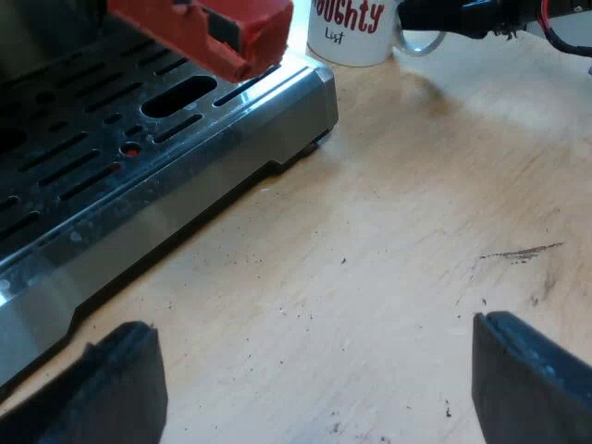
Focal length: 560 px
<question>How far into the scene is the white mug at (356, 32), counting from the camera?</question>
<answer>around 18.5 in</answer>
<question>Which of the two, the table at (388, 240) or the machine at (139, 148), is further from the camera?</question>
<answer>the table</answer>
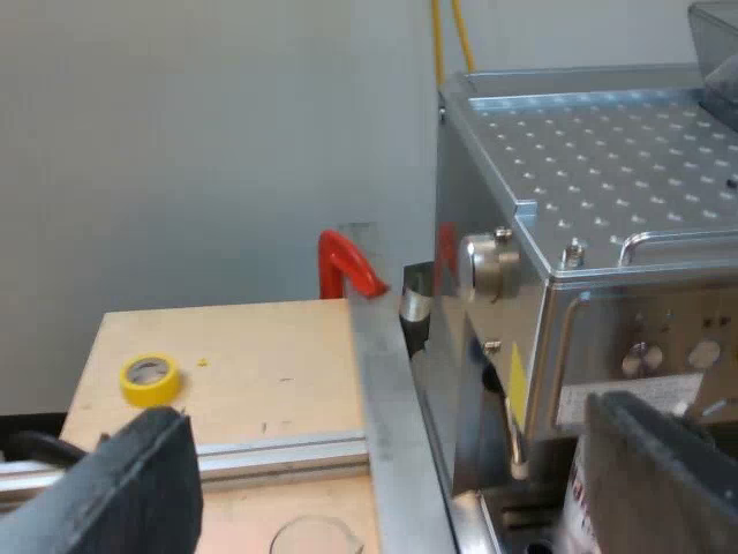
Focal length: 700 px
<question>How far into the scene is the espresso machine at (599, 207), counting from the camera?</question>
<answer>around 13.2 in</answer>
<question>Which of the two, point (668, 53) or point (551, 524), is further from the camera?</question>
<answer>point (668, 53)</answer>
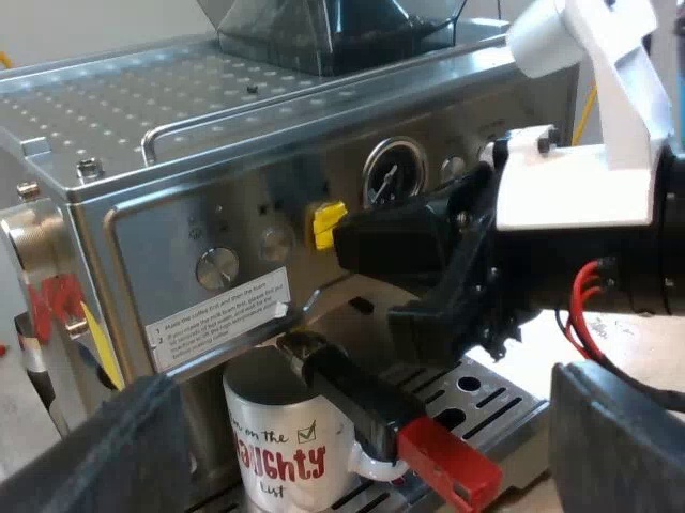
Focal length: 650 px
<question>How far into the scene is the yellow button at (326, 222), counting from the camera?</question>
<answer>around 12.0 in</answer>
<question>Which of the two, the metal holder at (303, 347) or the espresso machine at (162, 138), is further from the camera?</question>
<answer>the metal holder</answer>
